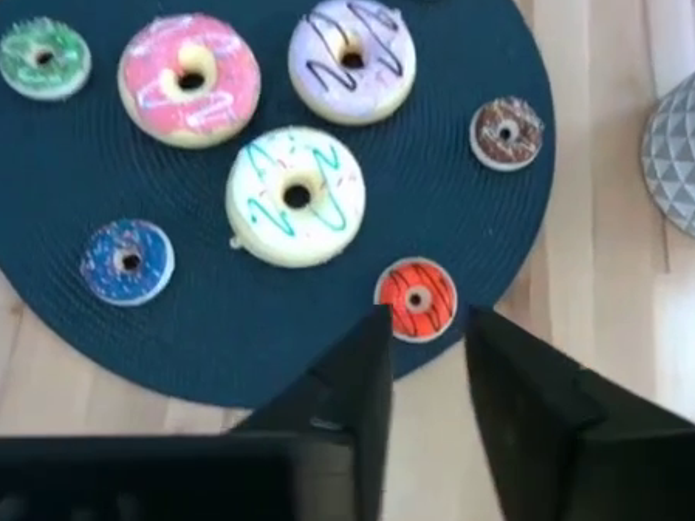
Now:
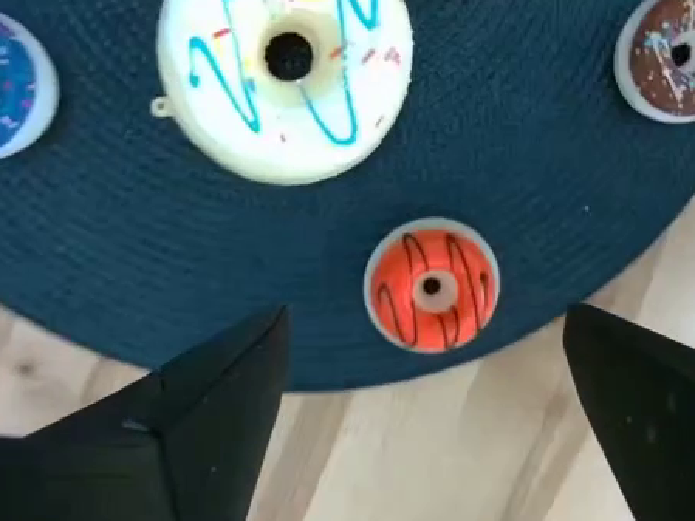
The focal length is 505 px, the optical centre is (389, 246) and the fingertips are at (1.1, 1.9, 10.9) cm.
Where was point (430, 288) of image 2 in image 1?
[415, 300]
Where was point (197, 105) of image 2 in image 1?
[258, 231]
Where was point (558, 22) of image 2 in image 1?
[434, 138]
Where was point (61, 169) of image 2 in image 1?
[181, 299]
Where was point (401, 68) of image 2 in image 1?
[359, 182]
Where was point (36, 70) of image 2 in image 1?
[164, 243]
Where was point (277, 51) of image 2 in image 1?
[290, 196]
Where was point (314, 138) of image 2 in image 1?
[324, 231]
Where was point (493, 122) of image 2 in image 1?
[419, 198]
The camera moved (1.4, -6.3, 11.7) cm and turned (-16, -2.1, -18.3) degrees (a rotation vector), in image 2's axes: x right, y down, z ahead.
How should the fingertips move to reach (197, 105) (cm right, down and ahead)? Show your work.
In image 1: (258, 231)
Lens distortion: small
With the camera's turn undone = (258, 231) rotated by (16, 2.1, 18.3) degrees = (305, 47)
Disparity in x = 305 − 197 = 108 px
Pixels from centre = 305 − 389 = -84 px
Depth = (focal length × move right − pixels from centre × move ahead) ÷ disparity = (505 × 1.4 − (-84) × 11.7) ÷ 108 = (707 − (-982.8)) ÷ 108 = 1689.8 ÷ 108 = 15.6 cm
Right of the camera = (x − centre x) × depth ÷ focal length = (197 − 389) × 15.6 ÷ 505 = -5.9 cm
Down from the camera = (y − centre y) × depth ÷ focal length = (105 − 246) × 15.6 ÷ 505 = -4.4 cm
Offset = (right, down, depth) − fingertips = (-5.9, -4.4, 15.6) − (1.1, 1.9, 10.9) = (-7.0, -6.3, 4.7) cm
Between the fingers? no
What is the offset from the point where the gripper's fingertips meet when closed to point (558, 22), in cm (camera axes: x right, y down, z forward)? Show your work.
In image 1: (434, 138)
Lens distortion: small
With the camera's turn undone = (434, 138) rotated by (16, 2.1, 18.3) degrees = (517, 4)
Disparity in x = 517 − 558 = -41 px
Pixels from centre = 517 − 389 = 128 px
Depth = (focal length × move right − pixels from centre × move ahead) ÷ disparity = (505 × 1.4 − 128 × 11.7) ÷ (-41) = (707 − 1497.6) ÷ (-41) = -790.6 ÷ (-41) = 19.3 cm
Right of the camera = (x − centre x) × depth ÷ focal length = (558 − 389) × 19.3 ÷ 505 = 6.5 cm
Down from the camera = (y − centre y) × depth ÷ focal length = (22 − 246) × 19.3 ÷ 505 = -8.6 cm
Offset = (right, down, depth) − fingertips = (6.5, -8.6, 19.3) − (1.1, 1.9, 10.9) = (5.4, -10.5, 8.4) cm
Between the fingers? no
